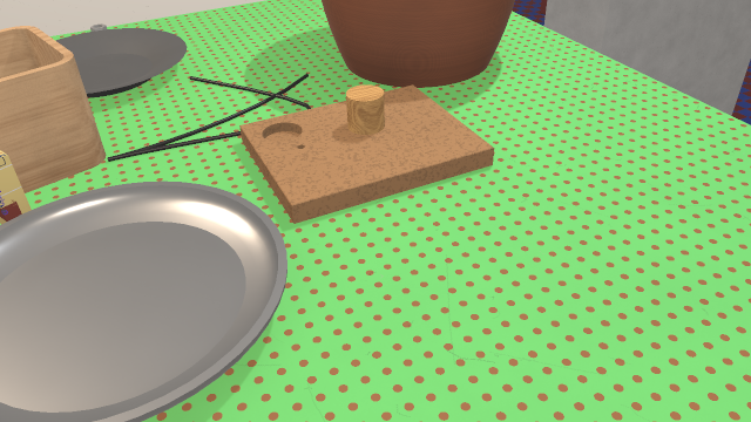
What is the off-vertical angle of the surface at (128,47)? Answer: 63 degrees.
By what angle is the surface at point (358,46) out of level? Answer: 74 degrees.
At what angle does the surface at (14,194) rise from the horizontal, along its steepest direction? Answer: 90 degrees.
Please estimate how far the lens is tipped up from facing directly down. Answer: 54 degrees.
